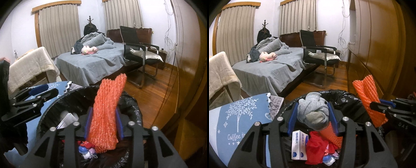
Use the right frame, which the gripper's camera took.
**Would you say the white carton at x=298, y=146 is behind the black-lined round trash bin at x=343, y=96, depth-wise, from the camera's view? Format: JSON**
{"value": false}

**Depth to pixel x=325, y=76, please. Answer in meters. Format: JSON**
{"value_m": 1.17}

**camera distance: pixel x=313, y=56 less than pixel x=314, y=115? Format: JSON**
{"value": false}

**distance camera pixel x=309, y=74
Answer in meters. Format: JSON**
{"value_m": 1.68}

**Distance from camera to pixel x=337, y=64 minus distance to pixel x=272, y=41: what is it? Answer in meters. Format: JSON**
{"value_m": 0.87}

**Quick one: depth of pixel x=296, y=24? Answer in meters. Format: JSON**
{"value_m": 2.11}

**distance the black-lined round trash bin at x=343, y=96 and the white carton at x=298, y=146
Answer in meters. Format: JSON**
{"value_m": 0.24}

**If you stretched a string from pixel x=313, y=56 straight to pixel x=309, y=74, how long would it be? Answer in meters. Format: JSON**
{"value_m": 0.54}

